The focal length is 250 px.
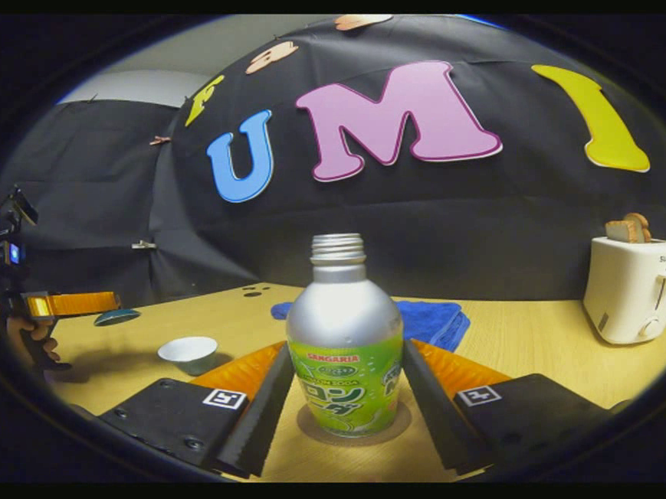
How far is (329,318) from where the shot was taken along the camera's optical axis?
0.116 m

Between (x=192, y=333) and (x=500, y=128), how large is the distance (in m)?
0.738

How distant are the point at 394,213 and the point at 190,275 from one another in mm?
838

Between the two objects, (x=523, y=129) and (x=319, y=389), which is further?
(x=523, y=129)

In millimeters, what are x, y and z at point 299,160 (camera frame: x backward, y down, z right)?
(-537, -239, -82)

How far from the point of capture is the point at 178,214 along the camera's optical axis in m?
0.848

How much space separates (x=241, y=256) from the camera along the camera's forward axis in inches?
30.41

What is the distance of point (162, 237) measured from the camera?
33.46 inches

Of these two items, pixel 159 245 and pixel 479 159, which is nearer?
pixel 479 159

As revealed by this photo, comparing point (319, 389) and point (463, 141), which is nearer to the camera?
point (319, 389)

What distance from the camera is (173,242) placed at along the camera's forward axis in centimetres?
85.7

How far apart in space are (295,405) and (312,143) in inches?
21.70

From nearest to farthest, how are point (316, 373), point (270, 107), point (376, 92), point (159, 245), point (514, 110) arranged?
point (316, 373)
point (514, 110)
point (376, 92)
point (270, 107)
point (159, 245)

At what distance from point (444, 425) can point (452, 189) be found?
419 mm

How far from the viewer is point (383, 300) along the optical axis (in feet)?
0.418

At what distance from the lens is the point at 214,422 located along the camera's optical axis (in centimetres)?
5.5

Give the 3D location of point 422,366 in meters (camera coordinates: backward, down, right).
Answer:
(-0.108, 0.070, 0.046)

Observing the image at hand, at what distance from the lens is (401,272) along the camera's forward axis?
500 millimetres

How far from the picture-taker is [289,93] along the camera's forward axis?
0.492 m

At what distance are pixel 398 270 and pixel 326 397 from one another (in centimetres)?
41.0

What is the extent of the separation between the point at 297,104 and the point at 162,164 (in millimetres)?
746

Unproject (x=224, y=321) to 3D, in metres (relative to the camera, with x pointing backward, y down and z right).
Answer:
(-0.492, 0.182, -0.250)

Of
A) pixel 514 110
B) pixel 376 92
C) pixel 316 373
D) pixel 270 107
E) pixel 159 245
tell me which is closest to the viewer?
pixel 316 373
